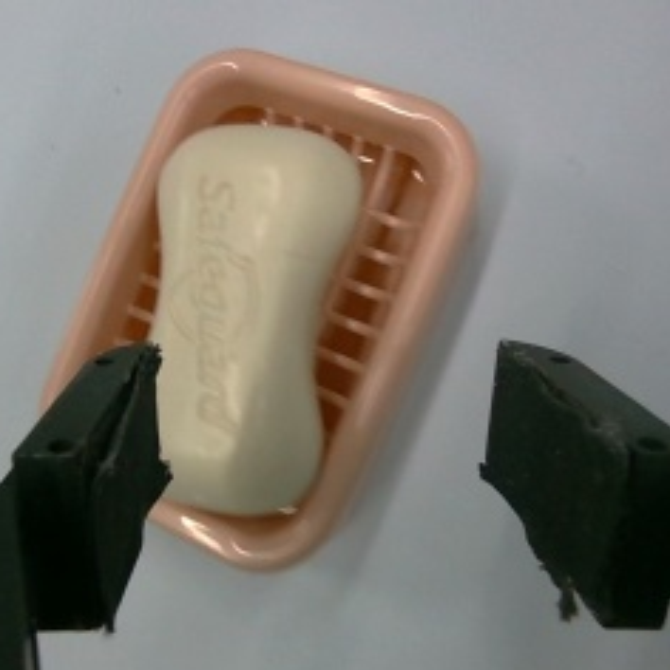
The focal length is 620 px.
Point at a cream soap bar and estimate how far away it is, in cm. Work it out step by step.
Location: (259, 188)
Endpoints: (241, 513), (263, 125)
Size in pixels = √((263 - 241)² + (513 - 125)²) = 389 px
Real size ≈ 8.8 cm
Depth = focal length · real size / size in pixels = 620 · 8.8 / 389 = 14.0 cm
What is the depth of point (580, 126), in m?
0.170
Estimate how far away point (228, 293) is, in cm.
13.7
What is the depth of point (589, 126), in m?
0.169
